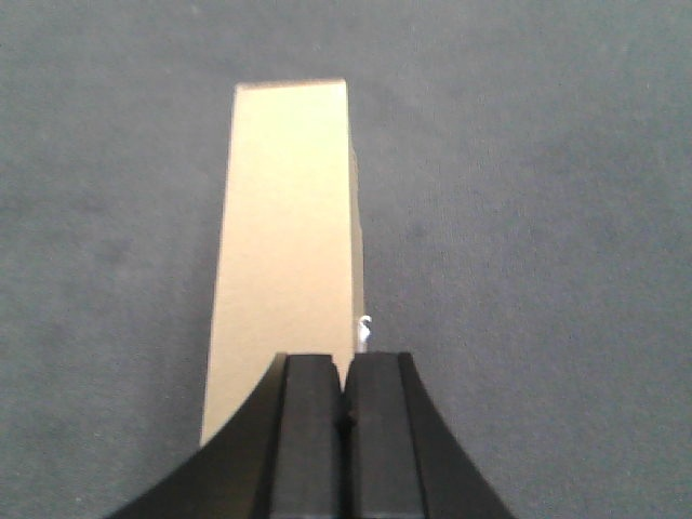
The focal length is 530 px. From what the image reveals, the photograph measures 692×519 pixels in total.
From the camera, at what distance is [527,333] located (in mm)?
353

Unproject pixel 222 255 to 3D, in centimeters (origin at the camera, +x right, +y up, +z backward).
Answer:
(-4.4, -0.8, -21.9)

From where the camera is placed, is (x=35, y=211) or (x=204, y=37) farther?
(x=204, y=37)

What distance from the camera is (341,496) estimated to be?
0.262 feet

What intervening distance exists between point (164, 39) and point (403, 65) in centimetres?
21.4

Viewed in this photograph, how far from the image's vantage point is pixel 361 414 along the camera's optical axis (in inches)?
3.61

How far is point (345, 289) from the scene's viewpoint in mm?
208

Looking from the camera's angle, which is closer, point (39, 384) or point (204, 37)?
point (39, 384)

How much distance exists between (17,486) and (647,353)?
394 mm

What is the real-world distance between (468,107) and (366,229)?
142 millimetres

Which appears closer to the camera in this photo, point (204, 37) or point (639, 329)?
point (639, 329)

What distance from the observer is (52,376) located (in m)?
0.347

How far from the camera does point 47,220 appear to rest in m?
0.400

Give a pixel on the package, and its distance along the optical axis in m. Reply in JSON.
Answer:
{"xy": [285, 217], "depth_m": 0.225}

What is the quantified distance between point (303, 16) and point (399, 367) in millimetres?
451

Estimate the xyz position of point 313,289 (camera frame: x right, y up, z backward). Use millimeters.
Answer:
(-7, -20, -209)

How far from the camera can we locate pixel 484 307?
36.2 cm

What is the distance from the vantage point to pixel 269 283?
0.694 feet
